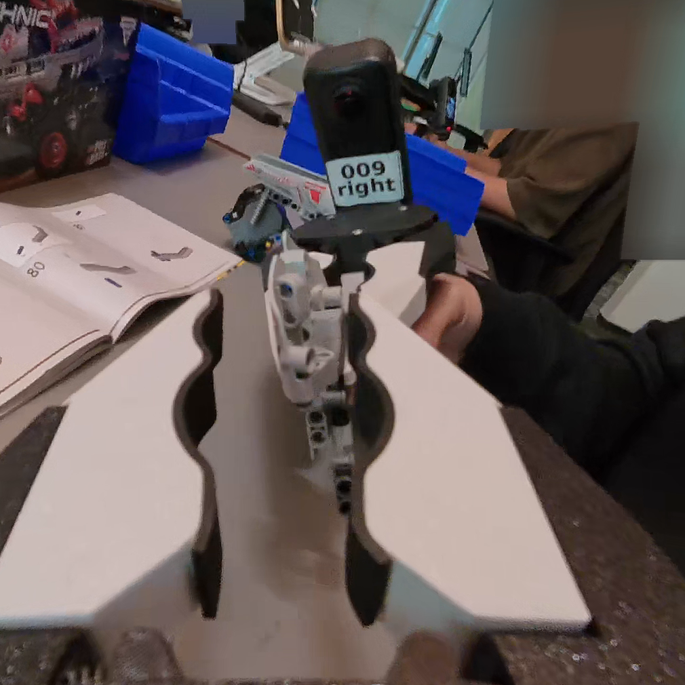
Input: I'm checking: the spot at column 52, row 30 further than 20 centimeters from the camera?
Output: yes
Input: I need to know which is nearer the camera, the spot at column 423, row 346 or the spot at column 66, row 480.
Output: spot at column 66, row 480
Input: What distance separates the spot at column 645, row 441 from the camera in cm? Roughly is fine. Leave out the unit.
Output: 36
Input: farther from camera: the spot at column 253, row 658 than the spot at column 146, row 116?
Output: no
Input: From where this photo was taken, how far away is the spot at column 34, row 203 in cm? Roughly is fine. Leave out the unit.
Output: 38
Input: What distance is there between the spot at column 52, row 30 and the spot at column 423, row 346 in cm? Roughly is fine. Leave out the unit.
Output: 38
